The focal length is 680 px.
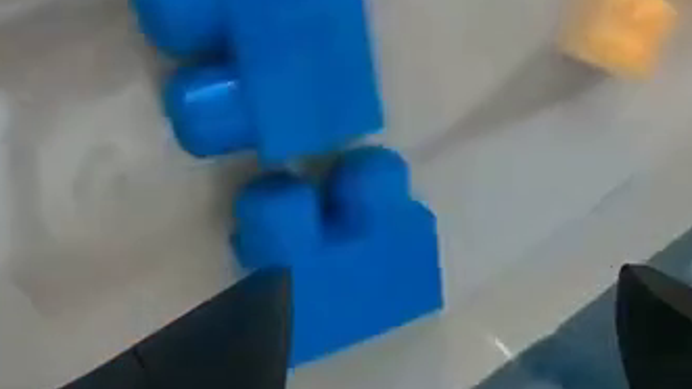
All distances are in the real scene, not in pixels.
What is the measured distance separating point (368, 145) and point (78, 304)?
0.11 m

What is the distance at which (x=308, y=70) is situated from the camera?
19.0 centimetres

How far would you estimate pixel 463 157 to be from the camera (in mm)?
265

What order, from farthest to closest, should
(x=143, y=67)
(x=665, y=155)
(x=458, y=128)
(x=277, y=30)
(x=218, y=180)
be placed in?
(x=665, y=155) > (x=458, y=128) > (x=218, y=180) > (x=143, y=67) > (x=277, y=30)

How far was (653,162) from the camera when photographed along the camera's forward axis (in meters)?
0.31

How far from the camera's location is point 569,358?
0.33m

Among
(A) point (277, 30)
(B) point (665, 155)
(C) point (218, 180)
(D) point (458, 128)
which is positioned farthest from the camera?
(B) point (665, 155)

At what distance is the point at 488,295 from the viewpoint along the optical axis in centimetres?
29.9

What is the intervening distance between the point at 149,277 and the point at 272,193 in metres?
0.06

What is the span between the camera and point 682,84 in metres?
0.30

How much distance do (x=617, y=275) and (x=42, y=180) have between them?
0.26m

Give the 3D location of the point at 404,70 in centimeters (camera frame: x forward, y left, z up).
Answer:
(24.1, -2.1, 4.5)

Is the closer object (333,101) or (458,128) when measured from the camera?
(333,101)

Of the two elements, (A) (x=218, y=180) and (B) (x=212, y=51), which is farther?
(A) (x=218, y=180)

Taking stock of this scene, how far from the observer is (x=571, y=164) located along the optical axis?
288 mm

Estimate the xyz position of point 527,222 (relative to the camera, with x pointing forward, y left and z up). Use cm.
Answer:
(29.1, -8.0, -1.2)

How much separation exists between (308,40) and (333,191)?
0.06 metres

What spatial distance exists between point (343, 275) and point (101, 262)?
7.8 cm

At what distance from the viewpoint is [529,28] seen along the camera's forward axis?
254mm

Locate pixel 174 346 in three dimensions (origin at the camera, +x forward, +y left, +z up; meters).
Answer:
(0.078, 0.019, -0.017)

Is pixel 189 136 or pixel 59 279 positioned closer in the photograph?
pixel 189 136

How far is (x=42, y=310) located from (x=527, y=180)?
0.19m

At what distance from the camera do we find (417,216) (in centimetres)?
22.8
